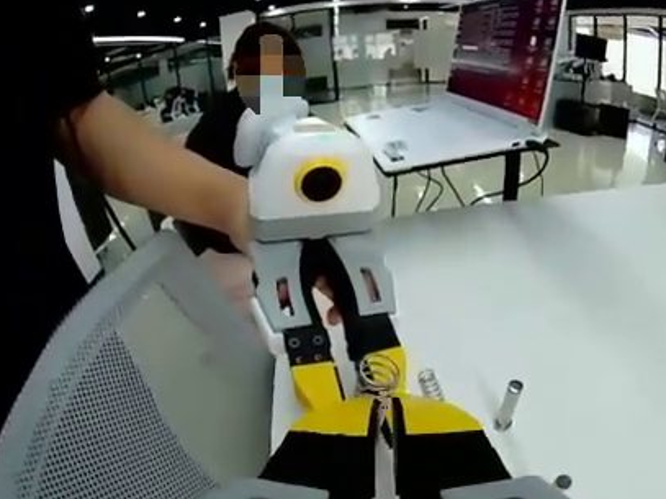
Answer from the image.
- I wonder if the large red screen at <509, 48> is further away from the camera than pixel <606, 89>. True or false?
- False.
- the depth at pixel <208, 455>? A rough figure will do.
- Approximately 0.23 m.
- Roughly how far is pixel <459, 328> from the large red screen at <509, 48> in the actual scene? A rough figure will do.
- Approximately 0.46 m.
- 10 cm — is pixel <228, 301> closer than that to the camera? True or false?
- False.
